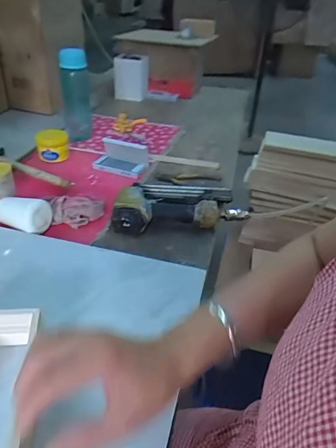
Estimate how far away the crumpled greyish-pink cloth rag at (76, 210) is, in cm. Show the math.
Endpoints: (52, 210), (104, 212)
Actual size: about 10.4 cm
Size in pixels = sqrt((104 - 52)^2 + (212 - 210)^2) = 52 px
Focal length: about 350 px
Distance = focal length * actual size / size in pixels = 350 * 10.4 / 52 = 70.0 cm
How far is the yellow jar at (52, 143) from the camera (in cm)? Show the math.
Endpoints: (36, 145), (69, 145)
Actual size: about 8.6 cm
Size in pixels = 69 - 36 = 33 px
Distance = focal length * actual size / size in pixels = 350 * 8.6 / 33 = 91.2 cm
